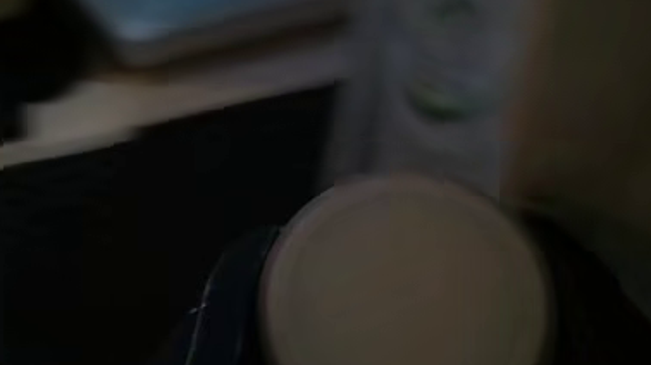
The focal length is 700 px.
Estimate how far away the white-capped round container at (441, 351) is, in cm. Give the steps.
Real size ≈ 3.0 cm
Edge pixels: (266, 351), (548, 351)
Size in pixels = 548 − 266 = 282 px
Distance = focal length × real size / size in pixels = 700 × 3.0 / 282 = 7.4 cm
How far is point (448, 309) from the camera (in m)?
0.076
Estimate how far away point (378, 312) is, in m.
0.076
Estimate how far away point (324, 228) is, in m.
0.085
